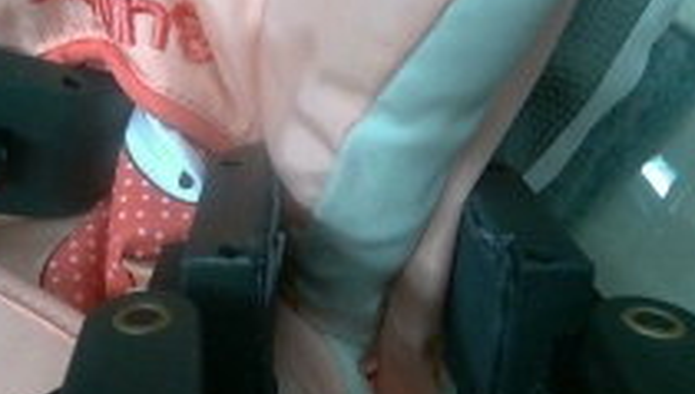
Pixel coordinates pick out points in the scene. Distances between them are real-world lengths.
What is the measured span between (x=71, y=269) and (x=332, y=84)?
0.04 m

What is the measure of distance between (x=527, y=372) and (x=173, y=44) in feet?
0.18

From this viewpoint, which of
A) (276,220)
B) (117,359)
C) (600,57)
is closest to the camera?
(117,359)

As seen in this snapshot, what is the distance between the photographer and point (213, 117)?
90 millimetres

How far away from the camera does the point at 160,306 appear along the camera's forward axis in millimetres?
66

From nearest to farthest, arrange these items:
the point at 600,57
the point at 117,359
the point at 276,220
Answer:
the point at 117,359, the point at 276,220, the point at 600,57

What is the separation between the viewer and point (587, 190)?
17.7 centimetres

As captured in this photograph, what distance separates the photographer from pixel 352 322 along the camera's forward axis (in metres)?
0.09

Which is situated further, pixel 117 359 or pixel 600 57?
pixel 600 57

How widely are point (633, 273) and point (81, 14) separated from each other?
137 millimetres

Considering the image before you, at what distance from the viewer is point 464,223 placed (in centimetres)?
8.6

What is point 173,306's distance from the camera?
0.07 metres

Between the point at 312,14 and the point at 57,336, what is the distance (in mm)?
49

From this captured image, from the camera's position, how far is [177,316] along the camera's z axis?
0.212 feet

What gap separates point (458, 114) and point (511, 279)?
0.02m

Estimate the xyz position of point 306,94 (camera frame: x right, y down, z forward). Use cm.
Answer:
(-0.5, -1.1, 7.7)

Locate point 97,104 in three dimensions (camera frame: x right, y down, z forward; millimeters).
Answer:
(-30, -11, 85)

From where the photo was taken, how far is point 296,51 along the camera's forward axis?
76mm

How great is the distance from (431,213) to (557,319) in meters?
0.02

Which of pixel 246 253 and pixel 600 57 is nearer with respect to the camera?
pixel 246 253

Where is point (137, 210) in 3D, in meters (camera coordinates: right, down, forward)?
(-0.027, 0.002, 0.091)

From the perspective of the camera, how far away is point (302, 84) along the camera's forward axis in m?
0.08

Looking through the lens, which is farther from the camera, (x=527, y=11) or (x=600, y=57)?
(x=600, y=57)
